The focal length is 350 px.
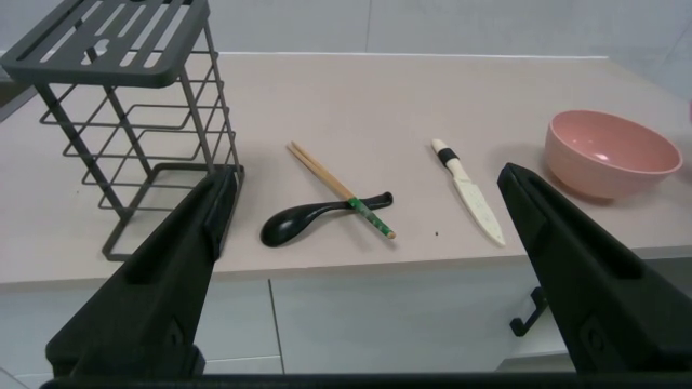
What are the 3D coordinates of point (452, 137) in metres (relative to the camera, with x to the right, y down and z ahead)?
(0.176, -0.096, 0.565)

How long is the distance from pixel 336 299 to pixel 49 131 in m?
0.50

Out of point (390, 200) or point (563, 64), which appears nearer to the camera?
point (390, 200)

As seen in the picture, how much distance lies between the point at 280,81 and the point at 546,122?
500mm

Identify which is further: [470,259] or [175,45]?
[470,259]

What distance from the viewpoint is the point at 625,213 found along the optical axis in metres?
0.45

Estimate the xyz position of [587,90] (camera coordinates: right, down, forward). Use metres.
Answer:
(0.520, -0.227, 0.741)

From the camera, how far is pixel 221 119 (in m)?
0.58

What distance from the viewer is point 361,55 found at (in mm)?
825

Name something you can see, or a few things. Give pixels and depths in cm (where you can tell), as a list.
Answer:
- spoon (288, 225): 37.8 cm
- rack (123, 108)

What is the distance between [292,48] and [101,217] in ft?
1.87

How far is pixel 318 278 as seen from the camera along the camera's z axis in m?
0.37

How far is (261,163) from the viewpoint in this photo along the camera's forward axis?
491mm

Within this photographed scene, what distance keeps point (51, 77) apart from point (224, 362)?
1.421 feet

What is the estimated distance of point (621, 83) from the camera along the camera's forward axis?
0.79 metres

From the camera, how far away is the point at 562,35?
84.0 centimetres

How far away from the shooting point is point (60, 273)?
352 mm

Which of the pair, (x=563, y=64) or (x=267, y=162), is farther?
(x=563, y=64)
